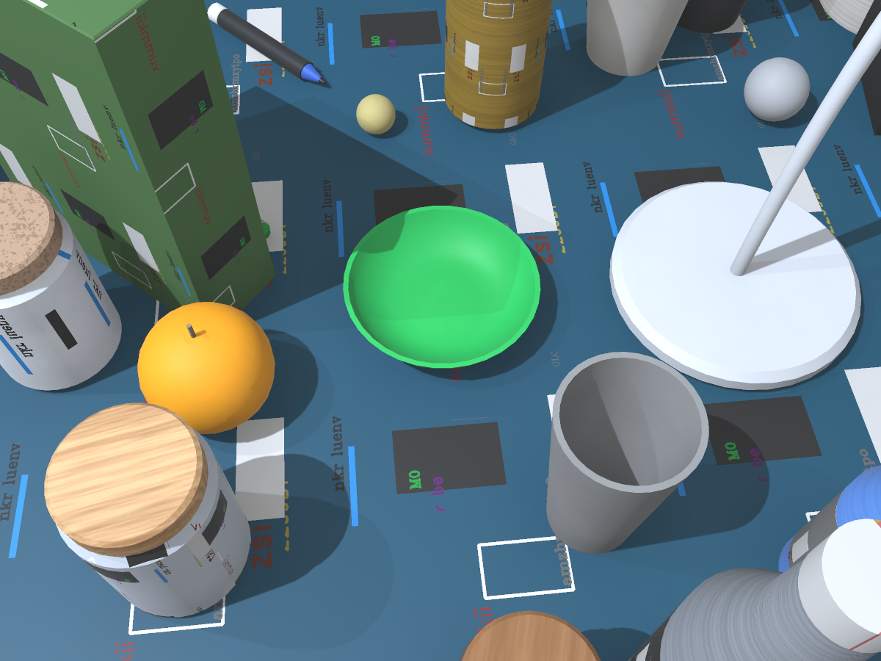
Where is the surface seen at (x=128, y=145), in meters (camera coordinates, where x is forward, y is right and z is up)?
(0.390, -0.139, 0.082)

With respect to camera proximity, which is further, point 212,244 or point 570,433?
point 212,244

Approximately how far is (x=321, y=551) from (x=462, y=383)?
0.124m

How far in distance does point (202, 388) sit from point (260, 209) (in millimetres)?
172

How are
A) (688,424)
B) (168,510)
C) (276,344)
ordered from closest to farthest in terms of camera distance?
1. (168,510)
2. (688,424)
3. (276,344)

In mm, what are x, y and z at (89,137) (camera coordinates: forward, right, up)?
(411, -165, 90)

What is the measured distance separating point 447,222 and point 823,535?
0.278 meters

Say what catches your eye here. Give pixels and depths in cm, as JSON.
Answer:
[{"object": "bowl", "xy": [441, 286], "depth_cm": 54.1}, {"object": "ball", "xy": [777, 89], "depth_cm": 59.0}]

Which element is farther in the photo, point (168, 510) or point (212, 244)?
point (212, 244)

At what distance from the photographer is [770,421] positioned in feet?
1.636

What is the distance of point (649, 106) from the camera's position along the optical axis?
2.066ft

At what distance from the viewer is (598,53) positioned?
0.640m

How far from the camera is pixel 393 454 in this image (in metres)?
0.486

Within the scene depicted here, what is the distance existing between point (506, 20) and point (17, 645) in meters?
0.434

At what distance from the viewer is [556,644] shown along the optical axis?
334mm

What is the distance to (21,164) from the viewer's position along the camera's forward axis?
19.81 inches

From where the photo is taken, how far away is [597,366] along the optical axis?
1.286ft

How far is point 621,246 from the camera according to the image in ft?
1.778
